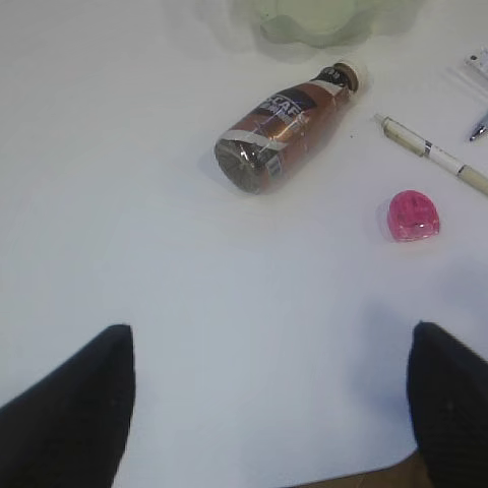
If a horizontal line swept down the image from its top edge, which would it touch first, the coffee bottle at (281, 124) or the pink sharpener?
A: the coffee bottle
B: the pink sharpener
A
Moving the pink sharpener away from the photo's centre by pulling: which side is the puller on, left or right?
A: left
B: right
B
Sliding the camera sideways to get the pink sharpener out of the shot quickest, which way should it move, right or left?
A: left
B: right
A
